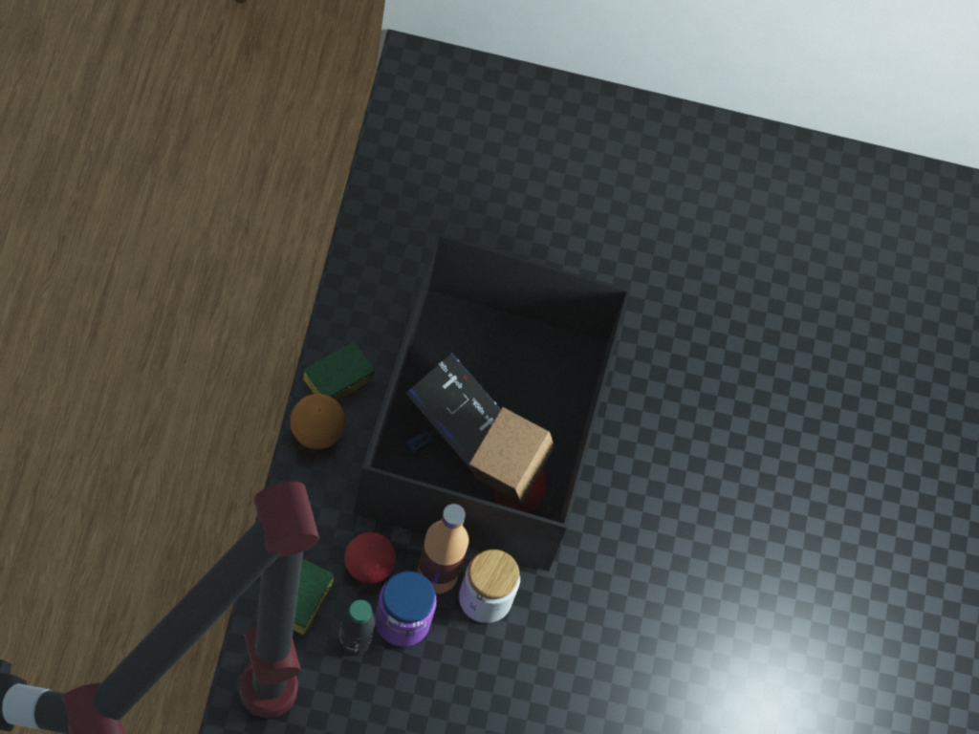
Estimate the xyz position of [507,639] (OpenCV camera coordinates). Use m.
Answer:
(0.026, 0.395, 3.188)

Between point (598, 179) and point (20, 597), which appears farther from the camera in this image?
point (20, 597)

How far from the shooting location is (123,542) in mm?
4156

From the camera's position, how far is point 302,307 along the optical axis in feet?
14.507

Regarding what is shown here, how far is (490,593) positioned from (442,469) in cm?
26.1

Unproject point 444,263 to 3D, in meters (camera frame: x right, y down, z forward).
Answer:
(-0.069, -0.157, 3.339)

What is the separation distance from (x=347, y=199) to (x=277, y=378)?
933 millimetres

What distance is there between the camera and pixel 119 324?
4.355m

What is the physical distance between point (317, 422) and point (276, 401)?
3.648 ft

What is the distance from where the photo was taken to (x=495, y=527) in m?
3.153

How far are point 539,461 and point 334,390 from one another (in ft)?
1.126

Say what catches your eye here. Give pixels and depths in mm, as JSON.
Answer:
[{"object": "sponge", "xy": [339, 373], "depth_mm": 3306}]

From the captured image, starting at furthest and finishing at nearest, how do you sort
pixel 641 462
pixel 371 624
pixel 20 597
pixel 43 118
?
1. pixel 43 118
2. pixel 20 597
3. pixel 641 462
4. pixel 371 624

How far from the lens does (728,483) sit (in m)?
3.342

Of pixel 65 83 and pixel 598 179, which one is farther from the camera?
pixel 65 83

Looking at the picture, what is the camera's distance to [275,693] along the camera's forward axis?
3.051 metres

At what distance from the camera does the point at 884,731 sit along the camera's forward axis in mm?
3197

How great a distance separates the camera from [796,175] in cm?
360.3
